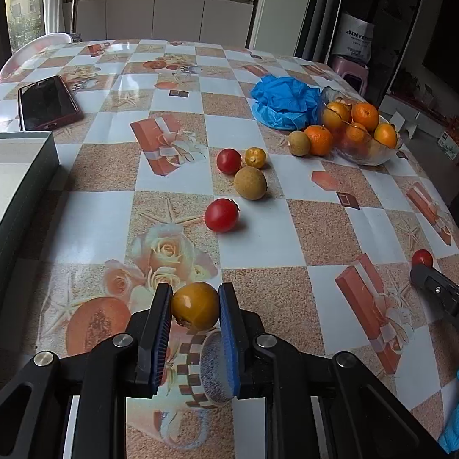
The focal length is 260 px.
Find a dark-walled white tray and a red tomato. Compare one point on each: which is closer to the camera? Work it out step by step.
Dark-walled white tray: at (15, 205), depth ≈ 14.5 cm
Red tomato: at (222, 215), depth ≈ 17.7 cm
Comparison: 14.5 < 17.7
Closer to the camera: dark-walled white tray
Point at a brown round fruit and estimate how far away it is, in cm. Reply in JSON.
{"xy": [250, 183], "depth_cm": 19.6}
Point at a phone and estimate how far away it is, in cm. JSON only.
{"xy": [47, 103], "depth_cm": 27.1}
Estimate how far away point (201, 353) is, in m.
0.14
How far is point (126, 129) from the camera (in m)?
0.26
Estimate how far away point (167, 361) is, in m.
0.13
